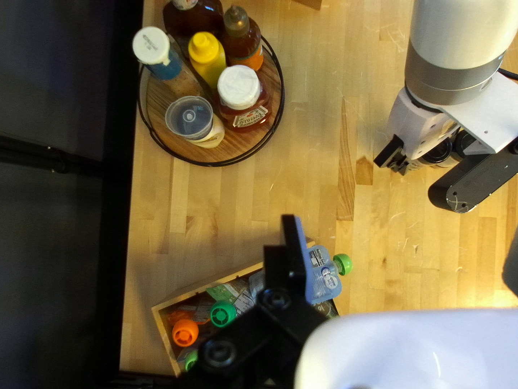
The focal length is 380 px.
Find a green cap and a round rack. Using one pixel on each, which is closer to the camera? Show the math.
Green cap: at (223, 311), depth ≈ 48.3 cm
Round rack: at (240, 145), depth ≈ 62.4 cm
Depths: 48.3 < 62.4
Answer: green cap
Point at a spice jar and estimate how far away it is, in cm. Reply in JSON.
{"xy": [244, 96], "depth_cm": 47.1}
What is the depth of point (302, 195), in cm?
63.6
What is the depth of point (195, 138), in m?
0.51
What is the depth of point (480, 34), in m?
0.26
